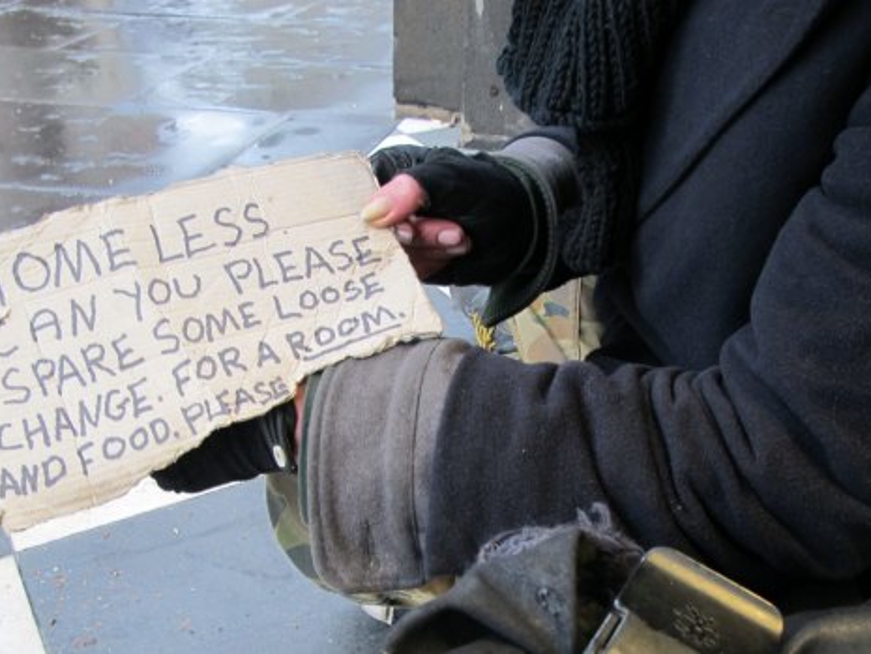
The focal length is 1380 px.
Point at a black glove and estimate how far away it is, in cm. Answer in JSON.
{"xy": [472, 207], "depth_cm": 84.1}
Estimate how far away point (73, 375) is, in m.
0.690
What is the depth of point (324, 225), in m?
0.742
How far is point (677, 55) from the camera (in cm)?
77.3
